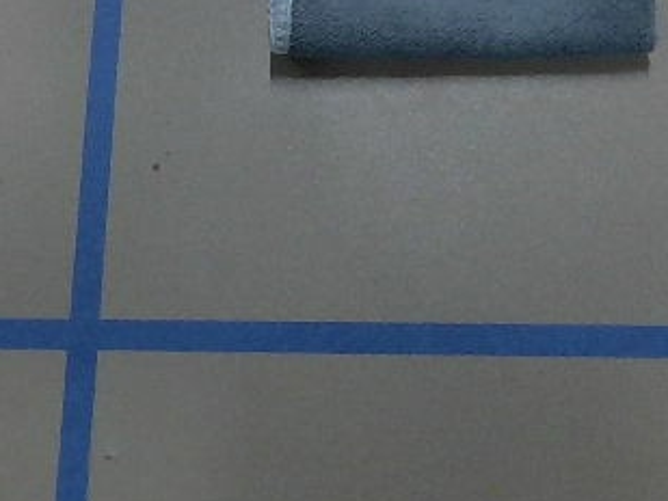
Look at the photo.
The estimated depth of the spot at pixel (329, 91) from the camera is 33.6 centimetres.
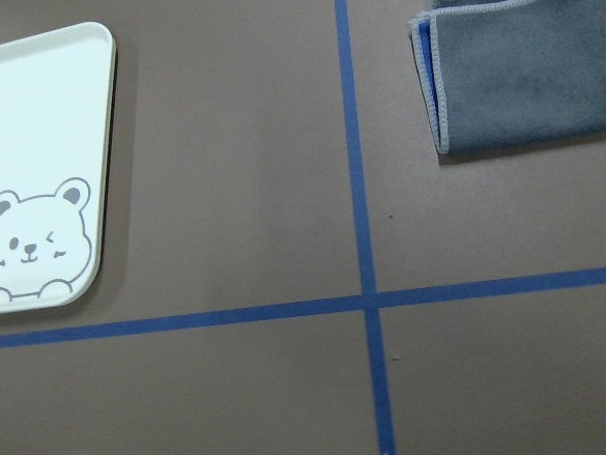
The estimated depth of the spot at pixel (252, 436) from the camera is 30.9 centimetres.
